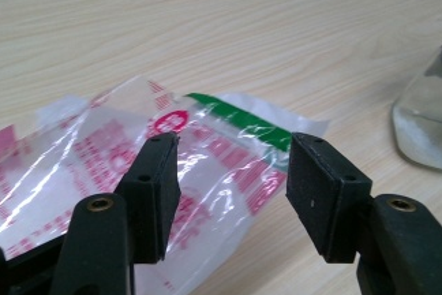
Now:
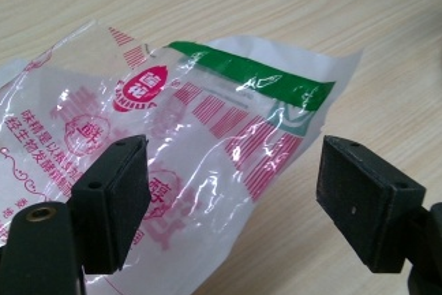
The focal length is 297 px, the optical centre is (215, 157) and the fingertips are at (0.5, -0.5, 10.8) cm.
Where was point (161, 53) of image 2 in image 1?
[182, 101]
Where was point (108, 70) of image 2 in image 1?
[142, 110]
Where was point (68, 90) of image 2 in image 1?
[114, 124]
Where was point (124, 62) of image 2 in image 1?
[154, 105]
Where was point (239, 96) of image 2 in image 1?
[242, 139]
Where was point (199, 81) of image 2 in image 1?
[212, 125]
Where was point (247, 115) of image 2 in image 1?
[249, 154]
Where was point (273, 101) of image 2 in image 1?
[267, 146]
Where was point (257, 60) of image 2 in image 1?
[256, 115]
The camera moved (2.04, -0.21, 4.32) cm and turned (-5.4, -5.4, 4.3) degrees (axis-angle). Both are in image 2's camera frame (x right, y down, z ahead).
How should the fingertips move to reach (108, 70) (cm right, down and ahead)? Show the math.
Match in image 1: (142, 110)
Lens distortion: small
With the camera's turn undone = (142, 110) rotated by (5.4, 5.4, -4.3) degrees = (166, 87)
Parallax in x = 166 − 108 = 58 px
Pixels from centre = 166 − 215 = -49 px
Depth = (focal length × move right − pixels from centre × move ahead) ÷ parallax = (297 × 2.04 − (-49) × 4.32) ÷ 58 = (605.88 − (-211.68)) ÷ 58 = 817.56 ÷ 58 = 14.1 cm
Right of the camera = (x − centre x) × depth ÷ focal length = (108 − 215) × 14.1 ÷ 297 = -5.1 cm
Down from the camera = (y − centre y) × depth ÷ focal length = (70 − 157) × 14.1 ÷ 297 = -4.1 cm
From the fingertips = (right, down, depth) − fingertips = (-5.1, -4.1, 14.1) − (0.5, -0.5, 10.8) = (-5.6, -3.6, 3.3) cm
Between the fingers? no
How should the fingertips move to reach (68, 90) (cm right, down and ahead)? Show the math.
Match in image 1: (114, 124)
Lens distortion: small
With the camera's turn undone = (114, 124) rotated by (5.4, 5.4, -4.3) degrees = (140, 103)
Parallax in x = 140 − 68 = 72 px
Pixels from centre = 140 − 215 = -75 px
Depth = (focal length × move right − pixels from centre × move ahead) ÷ parallax = (297 × 2.04 − (-75) × 4.32) ÷ 72 = (605.88 − (-324)) ÷ 72 = 929.88 ÷ 72 = 12.9 cm
Right of the camera = (x − centre x) × depth ÷ focal length = (68 − 215) × 12.9 ÷ 297 = -6.4 cm
Down from the camera = (y − centre y) × depth ÷ focal length = (90 − 157) × 12.9 ÷ 297 = -2.9 cm
From the fingertips = (right, down, depth) − fingertips = (-6.4, -2.9, 12.9) − (0.5, -0.5, 10.8) = (-6.9, -2.4, 2.1) cm
Between the fingers? no
